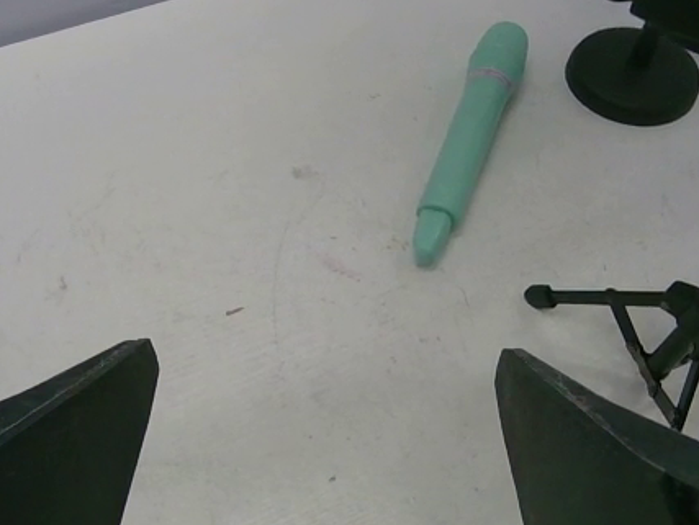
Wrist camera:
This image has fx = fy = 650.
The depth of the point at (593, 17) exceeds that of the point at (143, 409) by 18 in.
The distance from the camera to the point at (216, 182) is 20 in.
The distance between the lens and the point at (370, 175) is 20 in.
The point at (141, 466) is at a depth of 15 in.
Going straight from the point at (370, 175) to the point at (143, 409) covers 15 in.
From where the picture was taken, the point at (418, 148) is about 20 in away.
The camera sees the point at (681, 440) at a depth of 4 in.
